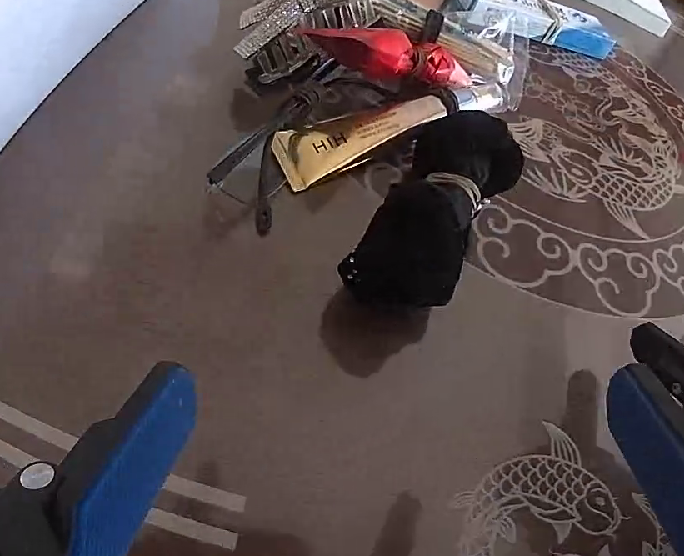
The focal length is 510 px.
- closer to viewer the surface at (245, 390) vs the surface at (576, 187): surface at (245, 390)
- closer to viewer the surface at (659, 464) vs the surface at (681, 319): surface at (659, 464)
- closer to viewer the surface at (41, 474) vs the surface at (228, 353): surface at (41, 474)
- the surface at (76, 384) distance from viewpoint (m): 0.169
